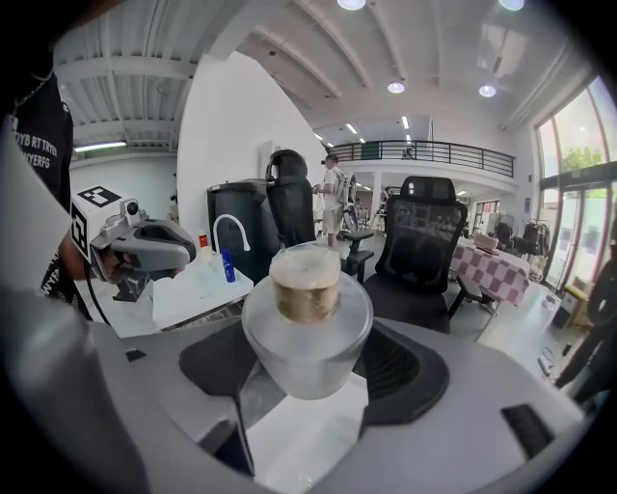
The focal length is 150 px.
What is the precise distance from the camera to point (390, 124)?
4.253m

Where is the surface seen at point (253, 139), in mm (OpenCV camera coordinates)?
(-937, -1740, 1984)

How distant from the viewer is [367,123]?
456.4 cm

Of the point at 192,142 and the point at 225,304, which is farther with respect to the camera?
the point at 192,142

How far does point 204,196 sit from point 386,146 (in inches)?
243.33

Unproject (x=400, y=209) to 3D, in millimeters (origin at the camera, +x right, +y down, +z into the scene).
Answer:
(610, -241, 876)

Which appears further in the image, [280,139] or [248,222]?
[280,139]

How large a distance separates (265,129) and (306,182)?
8.004 ft

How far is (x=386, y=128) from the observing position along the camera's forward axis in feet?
14.475

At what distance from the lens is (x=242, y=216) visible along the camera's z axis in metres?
1.008

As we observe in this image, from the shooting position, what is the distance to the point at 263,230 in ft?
3.682

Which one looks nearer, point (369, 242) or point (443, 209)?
point (443, 209)

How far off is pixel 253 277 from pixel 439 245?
1371mm

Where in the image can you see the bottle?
(308, 314)

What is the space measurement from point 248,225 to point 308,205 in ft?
1.963

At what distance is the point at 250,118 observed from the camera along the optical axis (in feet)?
5.932

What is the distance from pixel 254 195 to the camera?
39.21 inches

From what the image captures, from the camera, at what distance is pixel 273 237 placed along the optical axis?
3.937ft
